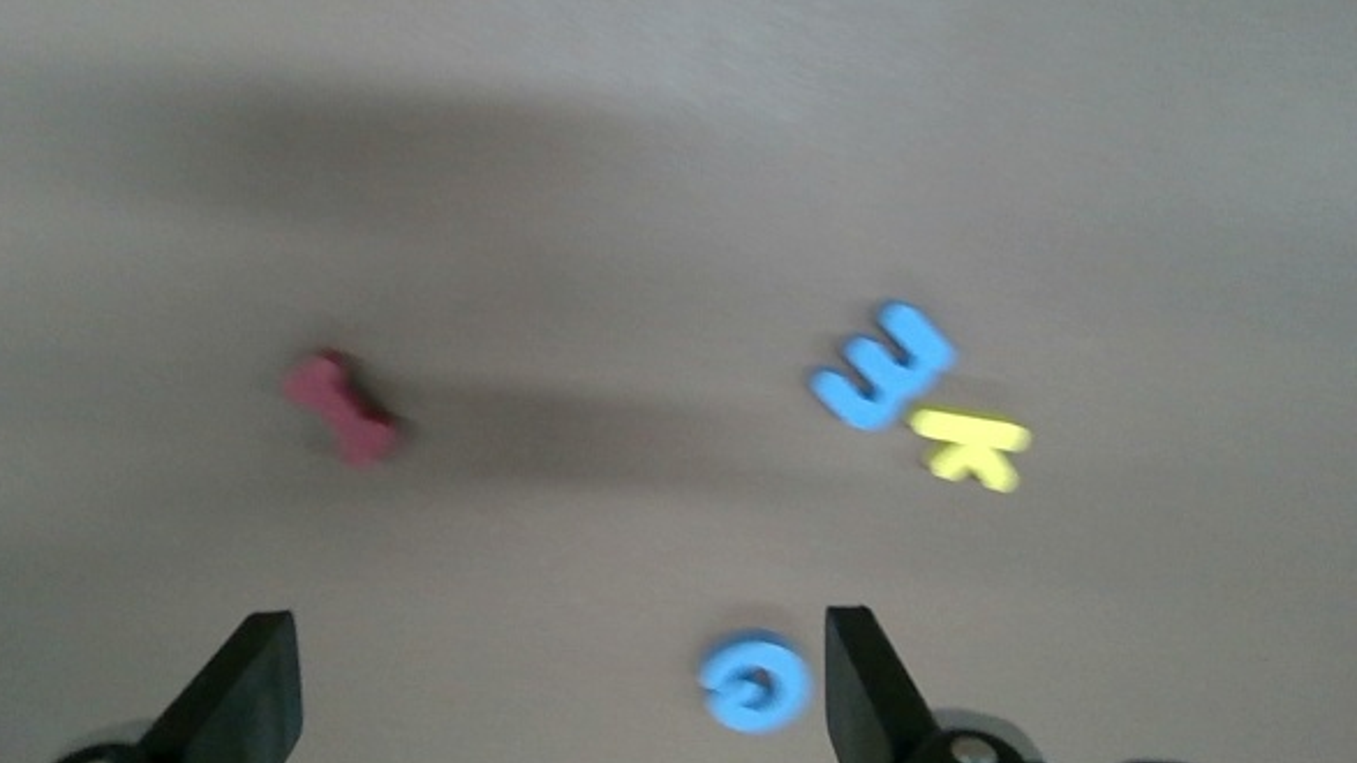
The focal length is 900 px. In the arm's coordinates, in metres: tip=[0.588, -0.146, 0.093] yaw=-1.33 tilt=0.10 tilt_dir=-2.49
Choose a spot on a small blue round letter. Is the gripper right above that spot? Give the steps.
Small blue round letter: pixel (754, 683)
Where the gripper would land: (568, 435)
Offset right in the image ≈ 0.053 m
Offset up in the image ≈ -0.076 m
Image right, in the arm's axes = (cos(yaw), sin(yaw)) = (cos(-1.33), sin(-1.33)) = (0.238, -0.971)
Image up, in the arm's axes = (-sin(yaw), cos(yaw)) = (0.971, 0.238)
Move = offset right × image right + offset up × image up = 0.053 × (0.238, -0.971) + (-0.076) × (0.971, 0.238) = (-0.061, -0.070) m
New position = tip + move = (0.588, -0.146) + (-0.061, -0.070) = (0.527, -0.216) m
Length of the move = √((-0.061)² + (-0.070)²) = 0.093 m
Lined up (within 0.02 m)? 0.093 ≥ 0.02, so no
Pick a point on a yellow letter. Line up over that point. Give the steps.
Yellow letter: pixel (969, 447)
Where the gripper would land: (568, 435)
Offset right in the image ≈ 0.113 m
Offset up in the image ≈ -0.003 m
Image right, in the arm's axes = (cos(yaw), sin(yaw)) = (cos(-1.33), sin(-1.33)) = (0.238, -0.971)
Image up, in the arm's axes = (-sin(yaw), cos(yaw)) = (0.971, 0.238)
Move = offset right × image right + offset up × image up = 0.113 × (0.238, -0.971) + (-0.003) × (0.971, 0.238) = (0.024, -0.110) m
New position = tip + move = (0.588, -0.146) + (0.024, -0.110) = (0.612, -0.256) m
Length of the move = √(0.024² + (-0.110)²) = 0.113 m
Lined up already (within 0.02 m)? 0.113 ≥ 0.02, so no
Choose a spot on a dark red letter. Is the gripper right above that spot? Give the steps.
Dark red letter: pixel (345, 408)
Where the gripper would land: (568, 435)
Offset right in the image ≈ -0.059 m
Offset up in the image ≈ 0.015 m
Image right, in the arm's axes = (cos(yaw), sin(yaw)) = (cos(-1.33), sin(-1.33)) = (0.238, -0.971)
Image up, in the arm's axes = (-sin(yaw), cos(yaw)) = (0.971, 0.238)
Move = offset right × image right + offset up × image up = -0.059 × (0.238, -0.971) + 0.015 × (0.971, 0.238) = (0.001, 0.061) m
New position = tip + move = (0.588, -0.146) + (0.001, 0.061) = (0.589, -0.085) m
Length of the move = √(0.001² + 0.061²) = 0.061 m
Lined up (within 0.02 m)? 0.061 ≥ 0.02, so no
